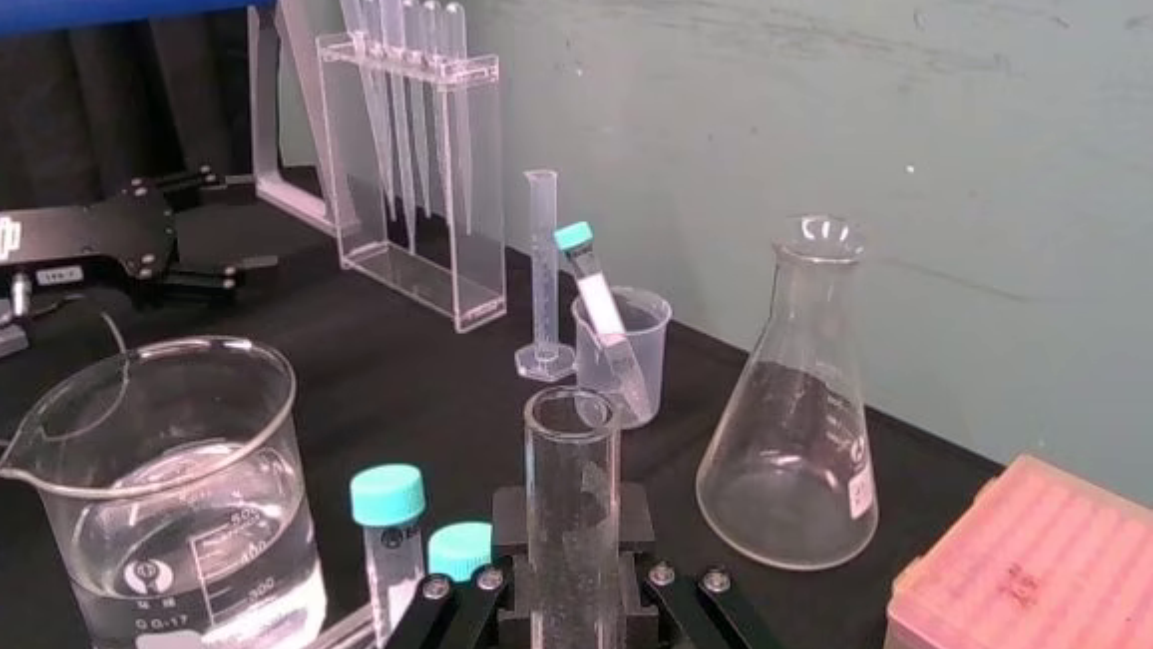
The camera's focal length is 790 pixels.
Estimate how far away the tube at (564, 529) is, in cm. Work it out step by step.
Real span ≈ 1.6 cm
Endpoints: (529, 529), (617, 529)
Apparent span = 617 − 529 = 88 px
Depth = focal length × real span / apparent span = 790 × 1.6 / 88 = 14.4 cm
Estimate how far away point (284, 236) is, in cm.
72.6
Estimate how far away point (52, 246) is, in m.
0.409
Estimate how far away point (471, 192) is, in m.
0.531
